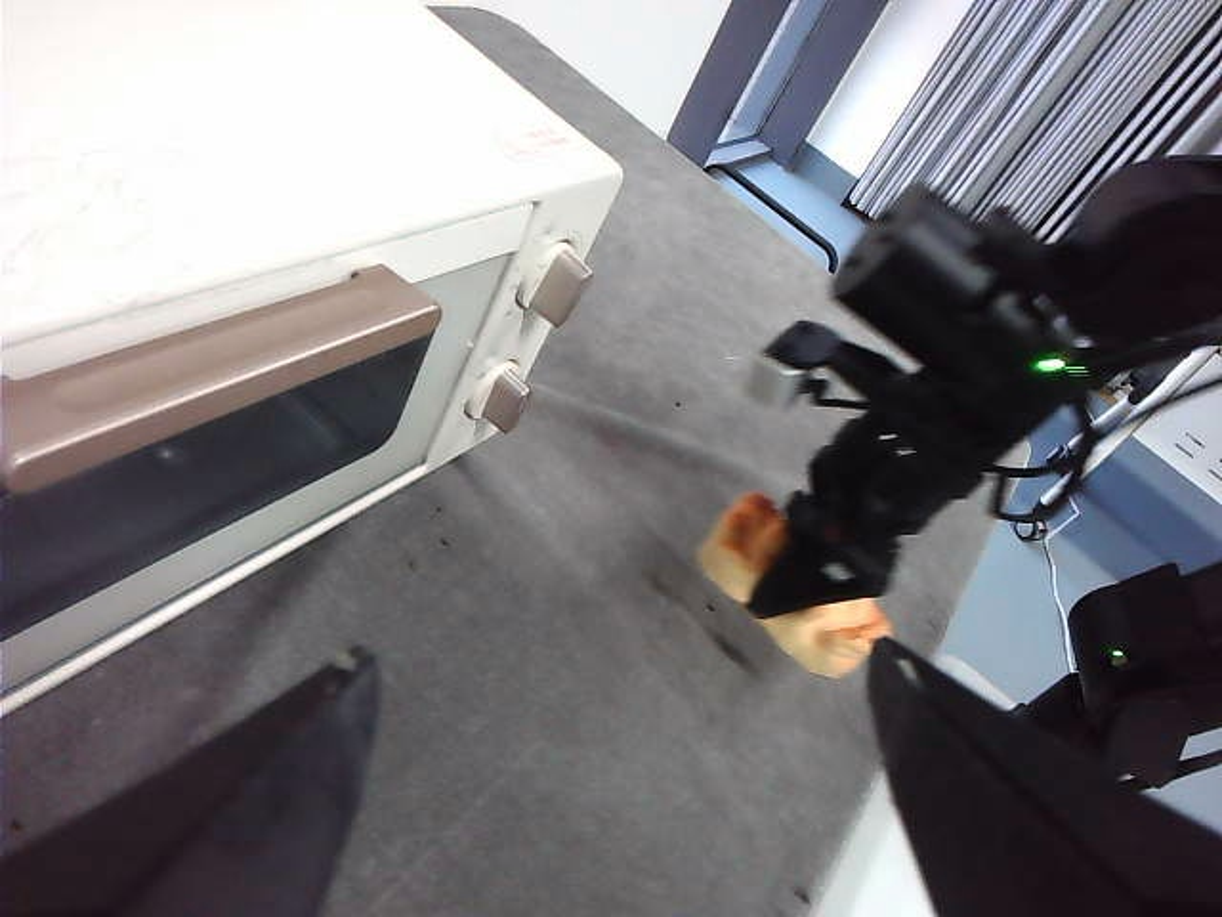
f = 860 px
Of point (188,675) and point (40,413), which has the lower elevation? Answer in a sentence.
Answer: It's point (188,675).
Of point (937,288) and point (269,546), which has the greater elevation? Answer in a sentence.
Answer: It's point (937,288).
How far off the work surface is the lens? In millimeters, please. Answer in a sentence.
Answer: It's 361 mm up.
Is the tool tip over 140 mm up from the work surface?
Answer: Yes.
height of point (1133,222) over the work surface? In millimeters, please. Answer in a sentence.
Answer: Its height is 297 mm.
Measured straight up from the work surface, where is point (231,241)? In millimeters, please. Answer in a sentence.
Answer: Its height is 205 mm.
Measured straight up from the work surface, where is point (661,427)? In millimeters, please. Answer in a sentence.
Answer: Its height is 0 mm.
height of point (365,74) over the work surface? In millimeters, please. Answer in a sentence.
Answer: Its height is 207 mm.
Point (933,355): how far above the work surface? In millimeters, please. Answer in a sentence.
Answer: It's 214 mm up.
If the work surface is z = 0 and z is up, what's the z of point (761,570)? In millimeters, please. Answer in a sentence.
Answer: Its height is 64 mm.
